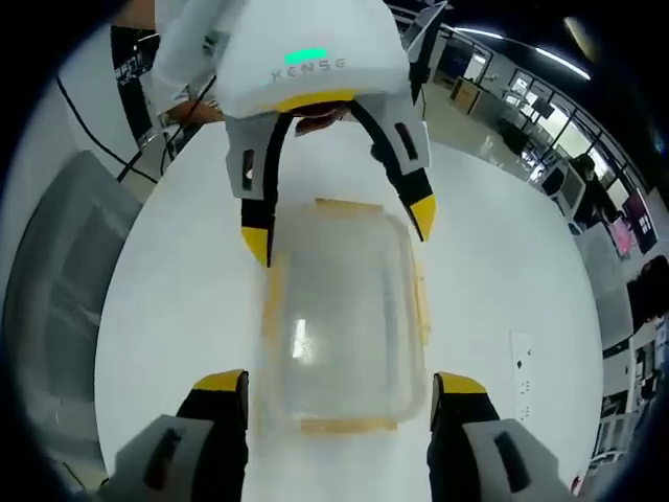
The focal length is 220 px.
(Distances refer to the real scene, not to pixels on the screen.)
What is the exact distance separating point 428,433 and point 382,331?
130mm

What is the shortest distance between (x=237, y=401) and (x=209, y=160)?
0.385m

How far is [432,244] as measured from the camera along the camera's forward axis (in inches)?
11.01

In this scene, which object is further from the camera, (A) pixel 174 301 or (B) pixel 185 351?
(A) pixel 174 301

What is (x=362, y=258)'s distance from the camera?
0.829 ft

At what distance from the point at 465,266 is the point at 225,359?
31.7cm

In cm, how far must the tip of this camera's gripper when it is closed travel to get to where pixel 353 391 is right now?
8.6

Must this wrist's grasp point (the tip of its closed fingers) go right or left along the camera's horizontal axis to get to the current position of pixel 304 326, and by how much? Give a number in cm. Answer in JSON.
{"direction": "left", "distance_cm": 4.2}

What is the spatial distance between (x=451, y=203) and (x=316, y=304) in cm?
28.3

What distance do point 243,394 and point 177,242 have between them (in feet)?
0.782

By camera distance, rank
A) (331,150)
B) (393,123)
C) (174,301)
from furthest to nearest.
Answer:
(331,150) → (174,301) → (393,123)

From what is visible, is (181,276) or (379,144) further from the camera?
(181,276)

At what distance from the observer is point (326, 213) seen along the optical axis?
27.7 cm

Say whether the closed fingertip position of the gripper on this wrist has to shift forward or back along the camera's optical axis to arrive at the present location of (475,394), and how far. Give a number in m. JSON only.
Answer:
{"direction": "back", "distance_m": 0.061}

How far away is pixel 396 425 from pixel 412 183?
0.216 metres

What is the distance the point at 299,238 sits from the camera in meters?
0.254

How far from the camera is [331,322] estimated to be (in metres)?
0.215

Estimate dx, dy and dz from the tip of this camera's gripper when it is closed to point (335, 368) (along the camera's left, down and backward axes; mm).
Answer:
(12, 41, -66)

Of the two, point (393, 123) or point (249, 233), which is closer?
point (393, 123)

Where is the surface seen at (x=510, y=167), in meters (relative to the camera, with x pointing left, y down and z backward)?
(-2.490, -1.416, -2.167)

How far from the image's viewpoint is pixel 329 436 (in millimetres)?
161

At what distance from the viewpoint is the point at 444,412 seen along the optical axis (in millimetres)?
62

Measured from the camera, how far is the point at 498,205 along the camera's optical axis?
36.3 cm

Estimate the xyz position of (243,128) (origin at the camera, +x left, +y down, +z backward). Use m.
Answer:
(0.055, -0.081, -0.102)

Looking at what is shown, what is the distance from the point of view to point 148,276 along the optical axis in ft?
0.664

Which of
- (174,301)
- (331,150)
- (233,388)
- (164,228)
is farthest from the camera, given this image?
(331,150)

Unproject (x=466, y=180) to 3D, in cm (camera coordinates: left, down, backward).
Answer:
(-27.4, -18.2, -37.8)
